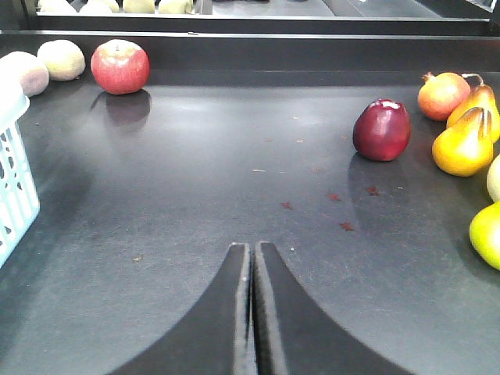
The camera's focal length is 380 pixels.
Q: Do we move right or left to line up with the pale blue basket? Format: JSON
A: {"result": "left"}
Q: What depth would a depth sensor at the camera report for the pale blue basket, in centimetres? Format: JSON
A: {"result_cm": 40.5}
